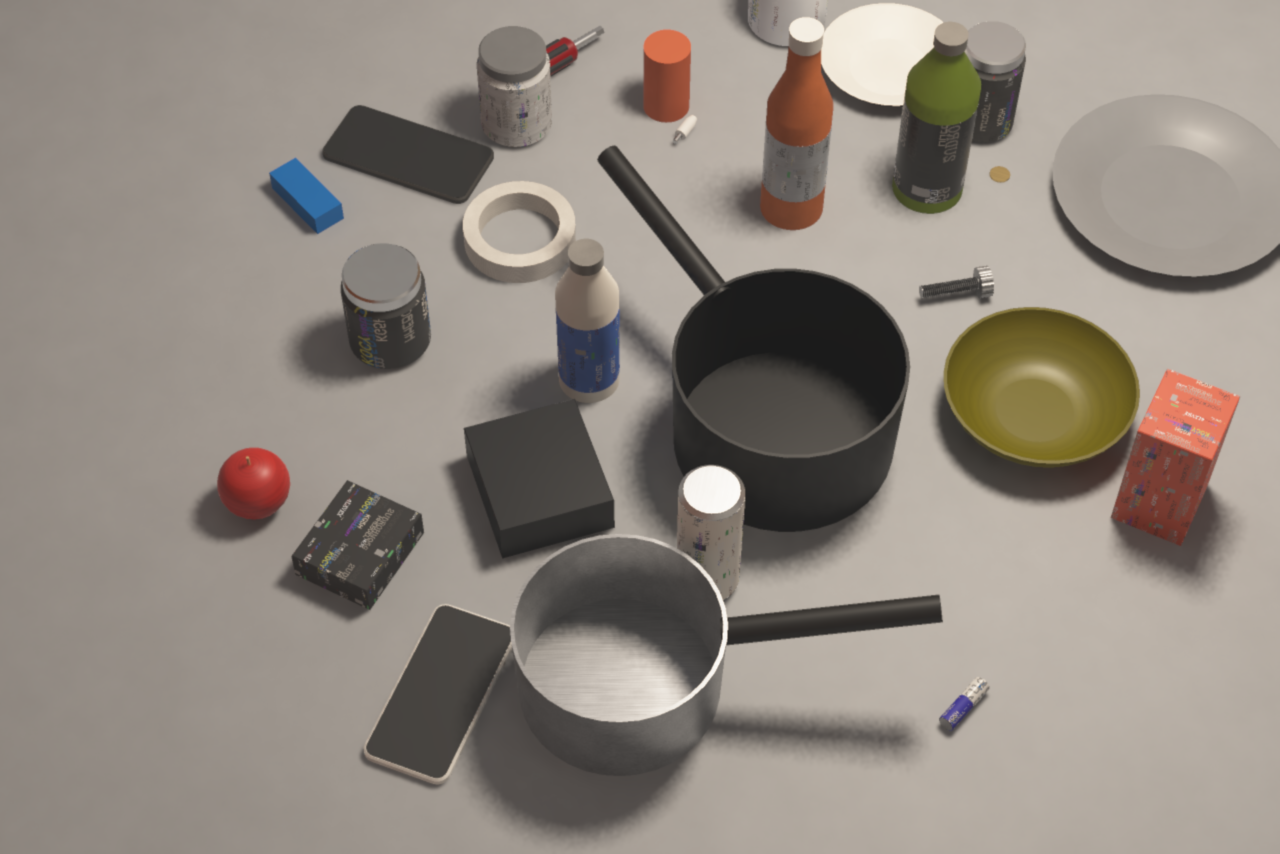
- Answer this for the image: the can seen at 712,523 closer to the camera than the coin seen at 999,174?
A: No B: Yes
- B
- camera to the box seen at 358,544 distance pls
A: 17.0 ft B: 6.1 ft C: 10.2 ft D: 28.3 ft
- B
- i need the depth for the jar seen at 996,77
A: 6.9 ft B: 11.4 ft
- A
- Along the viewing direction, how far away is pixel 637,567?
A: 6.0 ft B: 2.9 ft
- A
